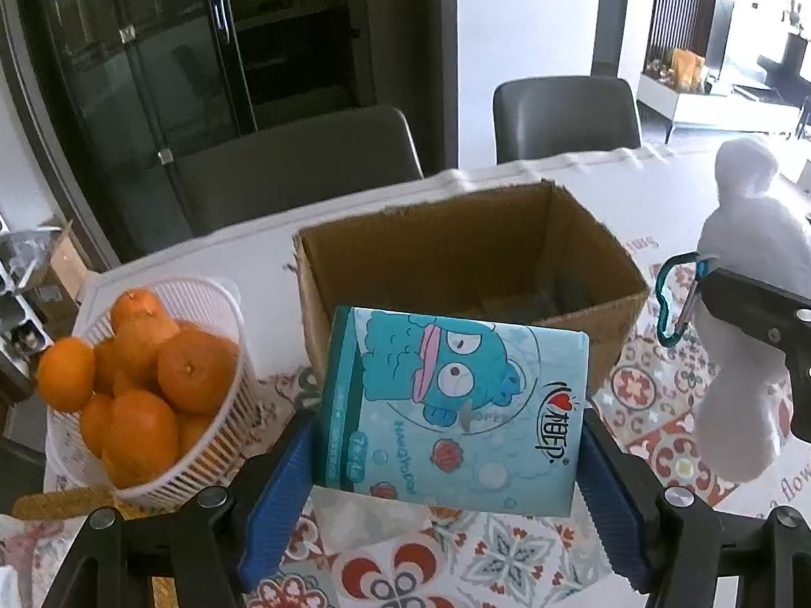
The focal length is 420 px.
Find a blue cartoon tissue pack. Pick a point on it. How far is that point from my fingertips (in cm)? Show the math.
Where the fingertips would meet: pixel (443, 415), depth ≈ 13.1 cm
Blue cartoon tissue pack: pixel (439, 410), depth ≈ 10.2 cm
Forward = object depth - fingertip depth = 10.2 - 13.1 = -2.9 cm
Right of the fingertips ≈ -0.1 cm
Down from the fingertips ≈ -0.9 cm
Distance = √(forward² + right² + down²) = √((-2.9)² + (-0.1)² + (-0.9)²) = 3.0 cm
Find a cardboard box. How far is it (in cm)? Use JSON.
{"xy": [518, 255], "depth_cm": 40.5}
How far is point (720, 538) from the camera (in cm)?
5.6
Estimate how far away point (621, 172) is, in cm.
66.1
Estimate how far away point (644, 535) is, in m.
0.06
